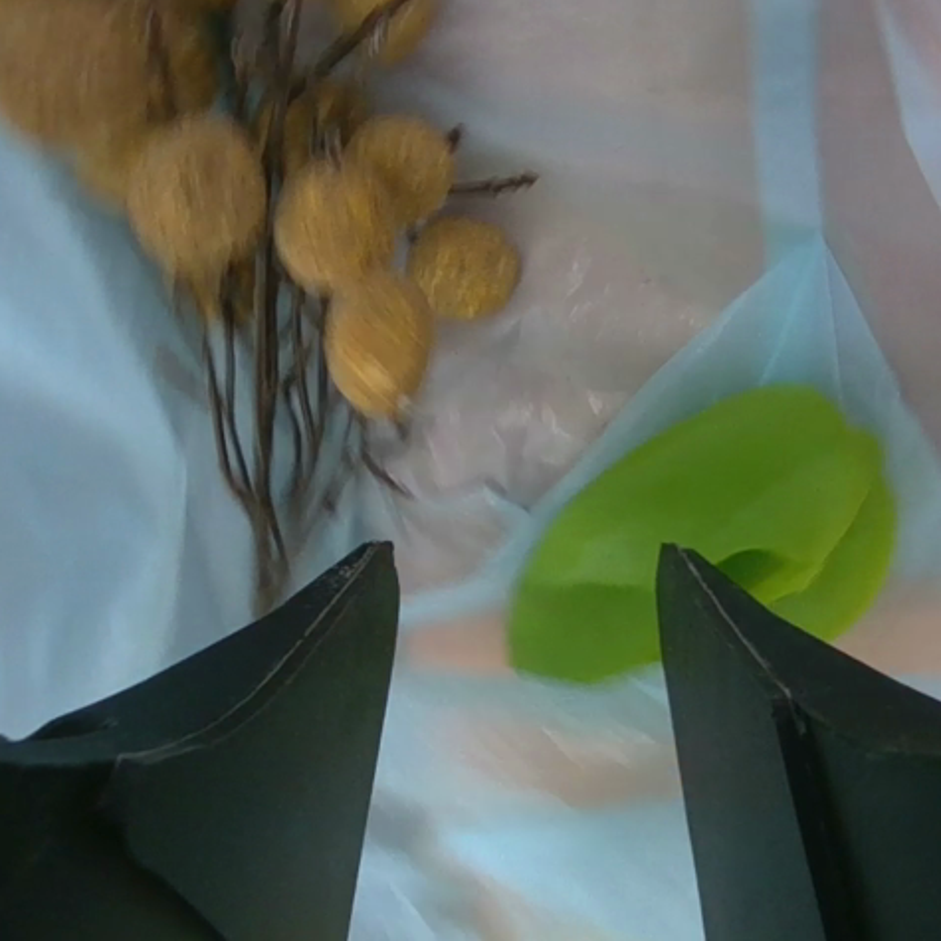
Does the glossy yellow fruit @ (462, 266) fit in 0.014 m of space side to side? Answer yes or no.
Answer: no
